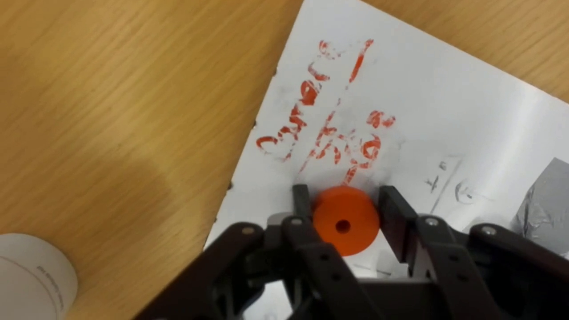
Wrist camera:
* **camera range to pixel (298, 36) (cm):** 15
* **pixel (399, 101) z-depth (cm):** 16
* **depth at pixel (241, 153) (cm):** 17
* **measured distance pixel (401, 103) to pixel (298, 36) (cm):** 6
